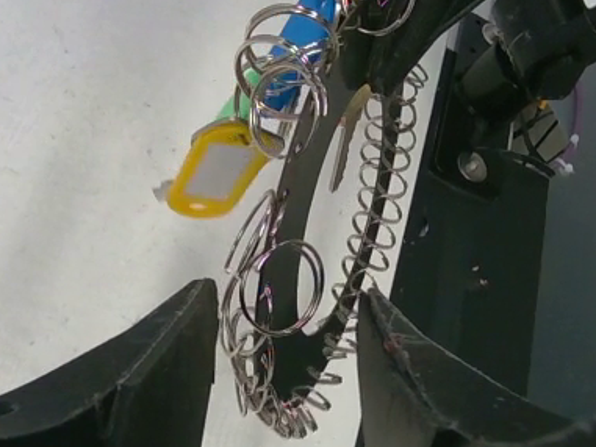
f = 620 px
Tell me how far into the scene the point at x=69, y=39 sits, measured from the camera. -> 44.9 cm
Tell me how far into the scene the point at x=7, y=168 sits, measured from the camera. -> 40.0 cm
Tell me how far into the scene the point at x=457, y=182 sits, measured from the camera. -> 53.3 cm
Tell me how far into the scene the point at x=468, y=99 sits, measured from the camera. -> 55.7 cm
